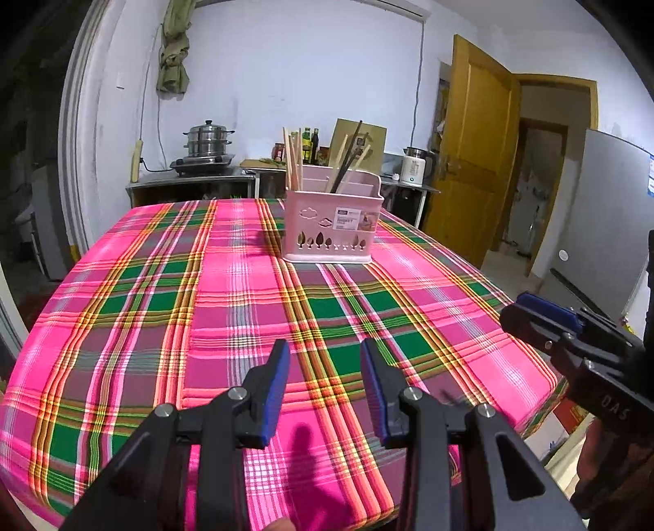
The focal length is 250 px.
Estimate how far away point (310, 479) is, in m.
0.128
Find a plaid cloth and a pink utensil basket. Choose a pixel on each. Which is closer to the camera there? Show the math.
Plaid cloth: pixel (184, 295), depth ≈ 27.4 cm
Pink utensil basket: pixel (328, 227), depth ≈ 36.4 cm
Depths: 27.4 < 36.4
Closer to the camera: plaid cloth
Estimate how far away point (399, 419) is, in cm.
6.8
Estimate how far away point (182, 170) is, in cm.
107.5
